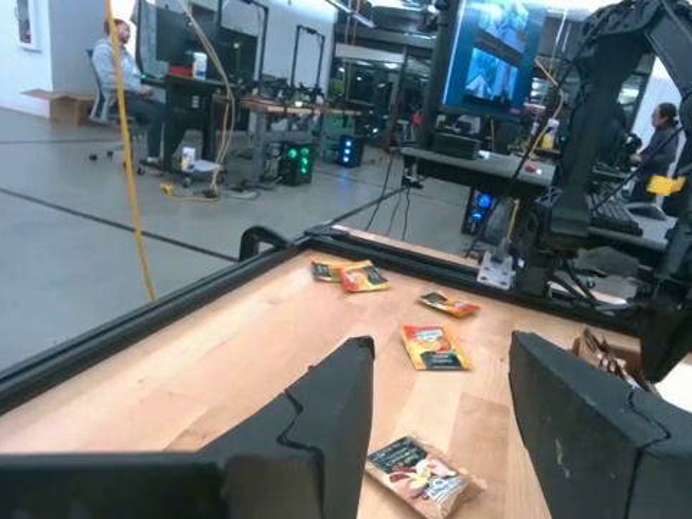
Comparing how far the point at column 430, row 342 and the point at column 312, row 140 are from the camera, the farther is the point at column 312, row 140.
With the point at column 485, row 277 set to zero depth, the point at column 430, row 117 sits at 0.51 m.
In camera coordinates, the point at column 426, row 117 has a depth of 1.23 m.
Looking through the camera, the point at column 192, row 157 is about 4.52 m away.
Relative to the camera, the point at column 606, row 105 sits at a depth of 0.58 m.
